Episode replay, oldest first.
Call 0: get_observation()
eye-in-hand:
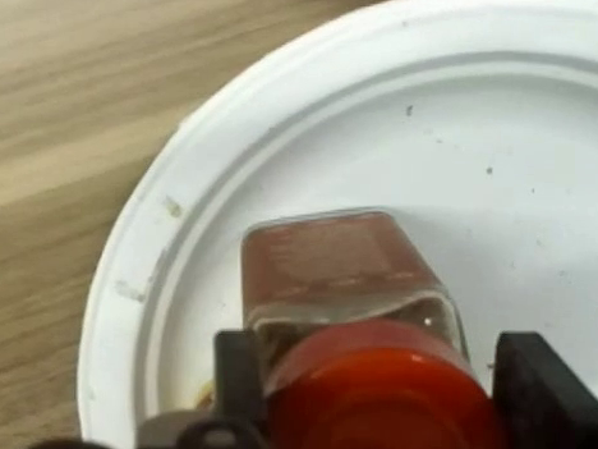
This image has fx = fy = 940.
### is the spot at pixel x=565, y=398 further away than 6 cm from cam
yes

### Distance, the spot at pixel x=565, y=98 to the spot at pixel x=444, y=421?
about 11.7 cm

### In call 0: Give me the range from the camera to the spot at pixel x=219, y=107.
about 23.2 cm

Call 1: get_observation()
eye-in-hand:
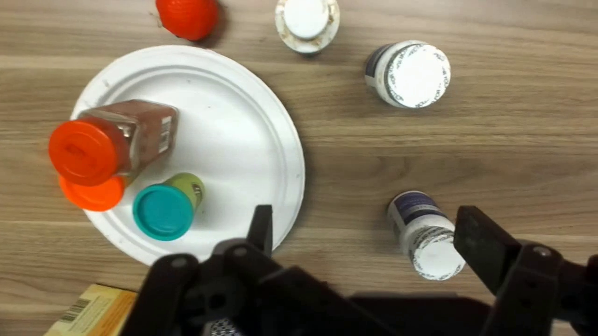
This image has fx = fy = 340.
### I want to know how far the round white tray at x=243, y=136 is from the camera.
about 31.6 cm

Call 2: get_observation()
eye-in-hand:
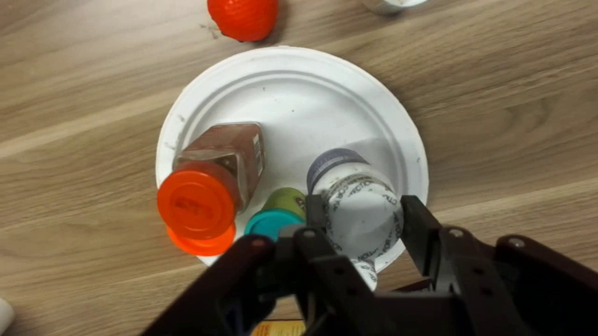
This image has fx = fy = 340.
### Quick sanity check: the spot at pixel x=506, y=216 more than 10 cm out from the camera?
yes

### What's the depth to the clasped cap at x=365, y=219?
about 16.0 cm

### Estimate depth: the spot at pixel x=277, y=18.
about 24.6 cm

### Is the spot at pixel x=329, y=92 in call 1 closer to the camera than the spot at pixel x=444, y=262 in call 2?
no

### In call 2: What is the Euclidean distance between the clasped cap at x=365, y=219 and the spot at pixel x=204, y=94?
about 15.8 cm

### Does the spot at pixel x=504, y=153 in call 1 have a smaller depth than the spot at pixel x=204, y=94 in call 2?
no

